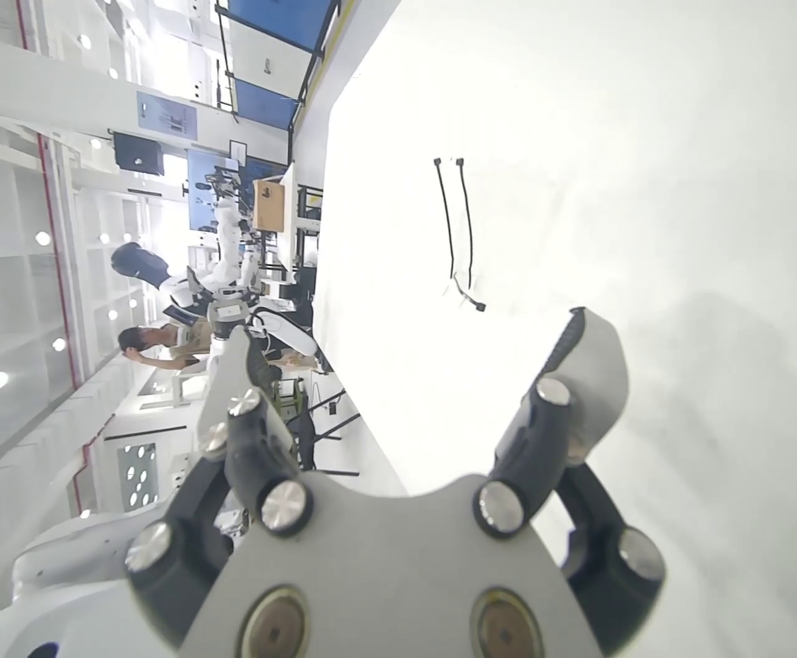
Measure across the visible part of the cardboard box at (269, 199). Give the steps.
Real size ≈ 29.4 cm
Edges: (269, 181), (269, 230)
Size in the image = 230 − 181 = 49 px
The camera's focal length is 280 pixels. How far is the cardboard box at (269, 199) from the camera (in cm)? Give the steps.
Distance = focal length × real size ÷ size in the image = 280 × 29.4 ÷ 49 = 168.0 cm
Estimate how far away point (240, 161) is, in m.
3.812
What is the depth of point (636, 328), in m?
0.133
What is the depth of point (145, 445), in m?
3.713
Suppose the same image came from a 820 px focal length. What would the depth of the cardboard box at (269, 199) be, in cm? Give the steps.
Distance = focal length × real size ÷ size in the image = 820 × 29.4 ÷ 49 = 492.0 cm
